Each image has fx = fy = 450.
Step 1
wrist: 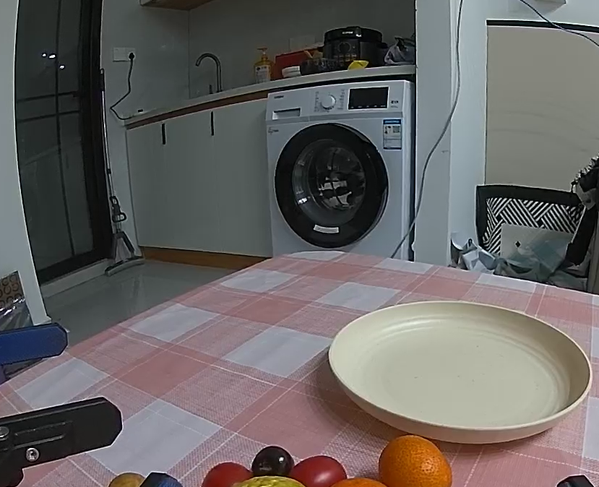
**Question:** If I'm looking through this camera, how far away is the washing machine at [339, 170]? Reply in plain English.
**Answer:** Depth: 1.8 m.

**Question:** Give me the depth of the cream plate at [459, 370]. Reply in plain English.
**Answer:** That's 0.3 m.

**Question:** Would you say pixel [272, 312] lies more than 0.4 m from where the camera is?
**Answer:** yes

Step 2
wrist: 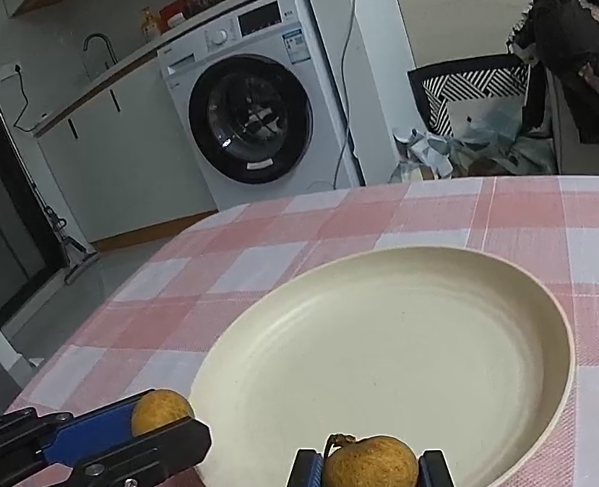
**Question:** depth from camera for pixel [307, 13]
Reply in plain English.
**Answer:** Depth: 1.3 m.

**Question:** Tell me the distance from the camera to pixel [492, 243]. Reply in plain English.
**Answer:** Looks like 0.3 m.

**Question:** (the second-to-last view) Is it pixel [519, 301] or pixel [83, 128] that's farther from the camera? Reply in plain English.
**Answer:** It's pixel [83, 128].

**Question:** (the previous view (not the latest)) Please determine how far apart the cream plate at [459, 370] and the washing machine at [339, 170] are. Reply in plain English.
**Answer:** About 1.5 m apart.

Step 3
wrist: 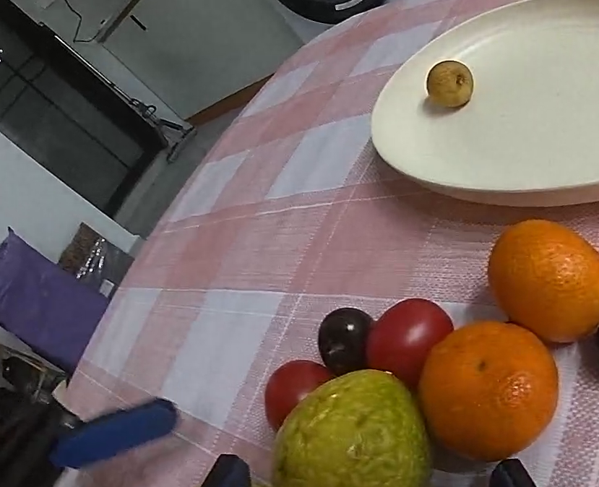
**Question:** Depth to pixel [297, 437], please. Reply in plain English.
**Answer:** Somewhere near 0.1 m.

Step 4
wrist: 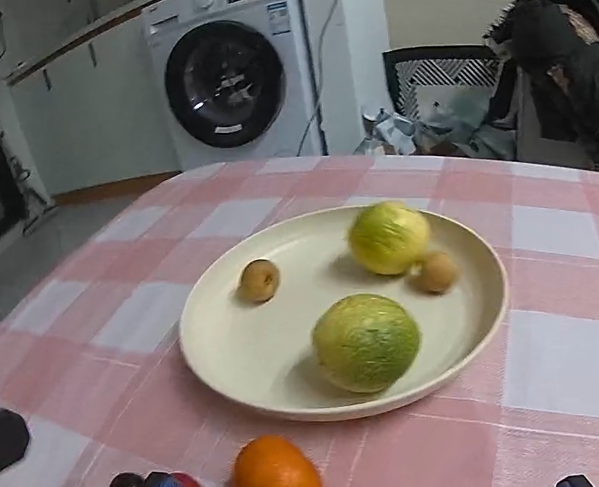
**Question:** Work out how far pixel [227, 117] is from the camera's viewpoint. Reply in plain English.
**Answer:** 1.6 m from the camera.

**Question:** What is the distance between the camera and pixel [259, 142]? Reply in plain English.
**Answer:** Roughly 1.6 m from the viewpoint.

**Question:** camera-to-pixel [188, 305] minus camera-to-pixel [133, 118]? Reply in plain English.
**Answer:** -1.6 m.

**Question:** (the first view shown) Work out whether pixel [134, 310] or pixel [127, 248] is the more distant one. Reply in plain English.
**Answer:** Pixel [127, 248].

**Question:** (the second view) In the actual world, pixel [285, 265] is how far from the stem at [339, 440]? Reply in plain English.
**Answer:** They're about 0.3 m apart.

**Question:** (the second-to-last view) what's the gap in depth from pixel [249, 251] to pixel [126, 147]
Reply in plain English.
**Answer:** My estimate is 2.1 m.

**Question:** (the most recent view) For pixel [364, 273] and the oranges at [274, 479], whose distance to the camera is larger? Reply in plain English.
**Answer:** The farther one is pixel [364, 273].

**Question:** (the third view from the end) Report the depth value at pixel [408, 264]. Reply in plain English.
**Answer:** Estimated at 0.3 m.

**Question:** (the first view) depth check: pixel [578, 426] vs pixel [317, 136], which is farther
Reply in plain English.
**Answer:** Pixel [317, 136] is farther.

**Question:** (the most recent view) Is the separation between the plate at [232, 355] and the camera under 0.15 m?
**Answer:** no

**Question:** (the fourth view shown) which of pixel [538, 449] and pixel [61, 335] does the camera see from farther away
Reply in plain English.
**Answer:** I think pixel [61, 335].

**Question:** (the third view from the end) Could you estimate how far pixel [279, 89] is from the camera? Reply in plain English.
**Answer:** Looks like 1.4 m.

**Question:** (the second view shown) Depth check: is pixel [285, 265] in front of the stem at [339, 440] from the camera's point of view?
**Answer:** no

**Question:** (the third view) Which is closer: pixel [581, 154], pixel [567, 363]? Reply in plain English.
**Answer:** Pixel [567, 363] is closer.

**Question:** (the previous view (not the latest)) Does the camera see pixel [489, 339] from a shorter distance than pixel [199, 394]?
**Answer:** yes

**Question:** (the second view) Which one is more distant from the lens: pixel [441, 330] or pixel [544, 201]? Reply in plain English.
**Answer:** My answer is pixel [544, 201].

